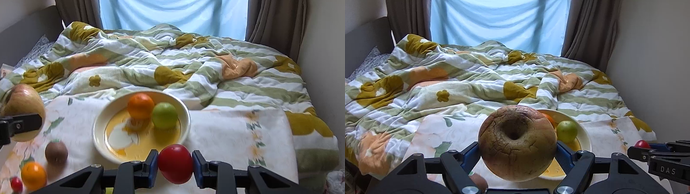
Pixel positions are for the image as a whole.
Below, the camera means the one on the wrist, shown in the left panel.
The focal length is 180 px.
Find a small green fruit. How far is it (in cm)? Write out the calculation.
Pixel: (164, 115)
Opposite edges: (150, 116), (178, 116)
Span in the image = 178 - 150 = 28 px
Real span ~ 5.3 cm
Depth = focal length * real span / span in the image = 180 * 5.3 / 28 = 34.1 cm
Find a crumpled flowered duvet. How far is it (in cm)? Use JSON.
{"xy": [171, 59], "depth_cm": 97.5}
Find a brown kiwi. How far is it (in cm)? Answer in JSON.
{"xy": [56, 153], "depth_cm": 28.8}
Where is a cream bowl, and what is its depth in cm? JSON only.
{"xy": [99, 129], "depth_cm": 34.4}
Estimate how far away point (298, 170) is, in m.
0.417
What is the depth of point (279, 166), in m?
0.283
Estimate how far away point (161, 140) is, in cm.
34.2
